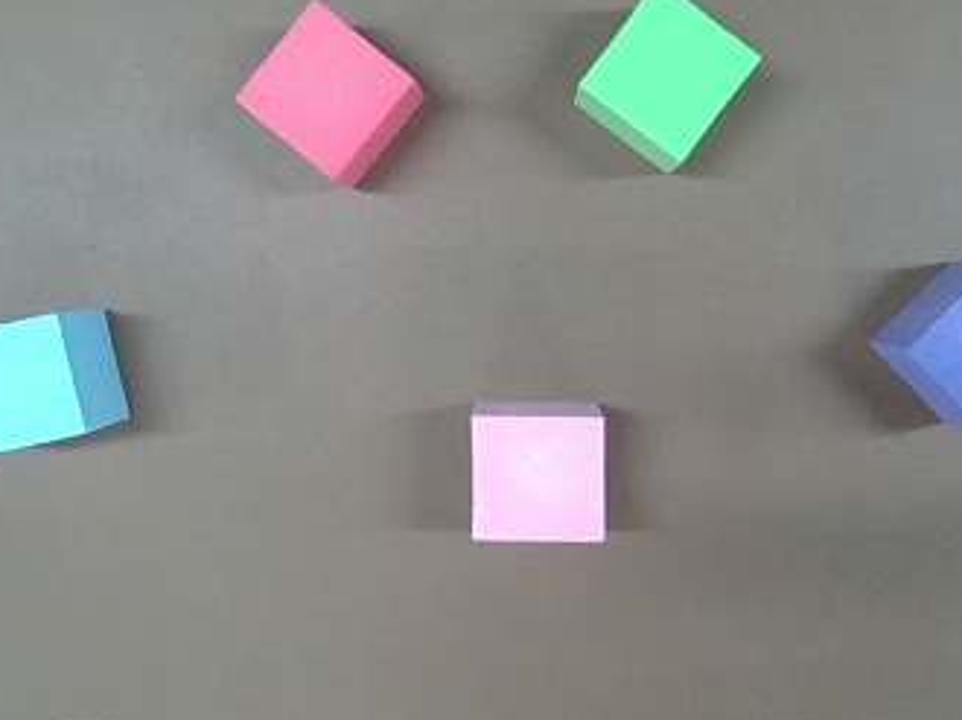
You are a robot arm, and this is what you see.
1. Would a hand coming straight in from the left edge of the frame pass the pink block at (325, 91)'s horizontal position before reaching the green block at (669, 71)'s?
yes
2. Which side of the pink block at (325, 91) would I tap, left or right as seen in the image, to move it closer to the green block at (669, 71)?
left
